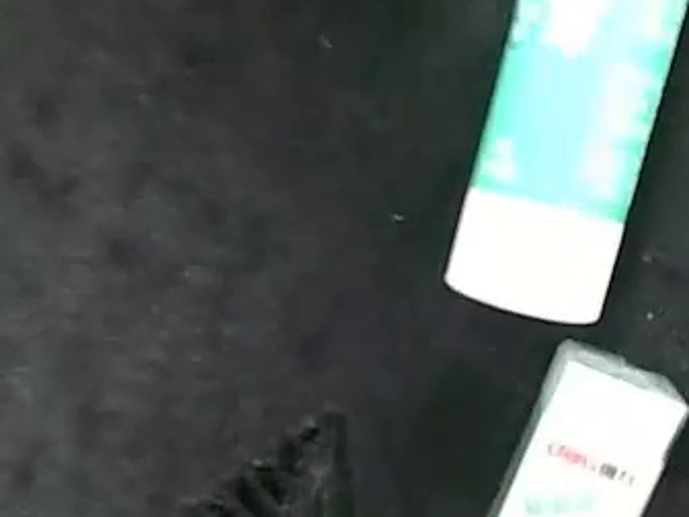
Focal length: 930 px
- i need the depth for the spot at pixel <163, 142>
1. 86 millimetres 2. 229 millimetres 3. 141 millimetres 4. 53 millimetres
- 3. 141 millimetres
- What distance separates the spot at pixel <462, 243> from the camera?
1. 121 millimetres 2. 24 millimetres 3. 41 millimetres 4. 71 millimetres
- 1. 121 millimetres
- what is distance of the spot at pixel <21, 493> to the camera
1. 302 millimetres 2. 154 millimetres 3. 78 millimetres
- 2. 154 millimetres
- The spot at pixel <74, 304> — depth?
1. 147 millimetres 2. 77 millimetres
- 1. 147 millimetres
